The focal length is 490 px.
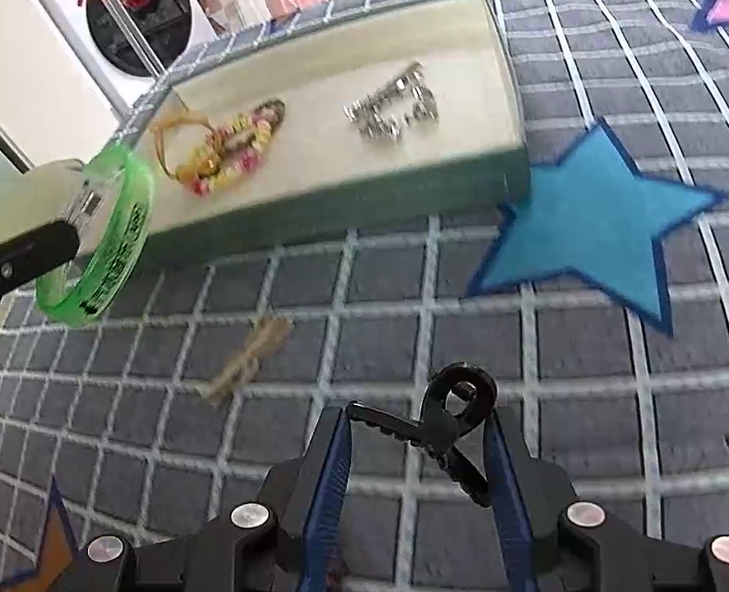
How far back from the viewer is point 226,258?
0.278 metres

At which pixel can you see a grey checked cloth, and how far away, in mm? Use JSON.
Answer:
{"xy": [588, 395], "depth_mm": 164}

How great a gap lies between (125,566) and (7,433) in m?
0.310

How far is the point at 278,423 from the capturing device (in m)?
0.205

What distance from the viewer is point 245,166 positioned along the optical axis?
1.026 feet

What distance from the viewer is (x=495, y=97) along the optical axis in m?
0.276

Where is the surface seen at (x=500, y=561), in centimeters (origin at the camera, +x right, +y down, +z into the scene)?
(4.4, 8.9, 14.3)

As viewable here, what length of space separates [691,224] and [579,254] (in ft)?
0.187

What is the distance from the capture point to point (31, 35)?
823 millimetres

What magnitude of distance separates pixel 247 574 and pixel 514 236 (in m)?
0.186

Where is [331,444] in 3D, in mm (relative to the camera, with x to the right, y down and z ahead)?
(-7, 31, 100)

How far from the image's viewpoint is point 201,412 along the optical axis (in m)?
0.222

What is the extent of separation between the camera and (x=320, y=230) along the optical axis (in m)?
0.253

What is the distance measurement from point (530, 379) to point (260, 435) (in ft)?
0.378

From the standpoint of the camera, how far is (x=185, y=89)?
40.8 centimetres

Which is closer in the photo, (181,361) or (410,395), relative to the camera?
(410,395)

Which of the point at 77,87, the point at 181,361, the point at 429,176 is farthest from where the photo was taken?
the point at 77,87
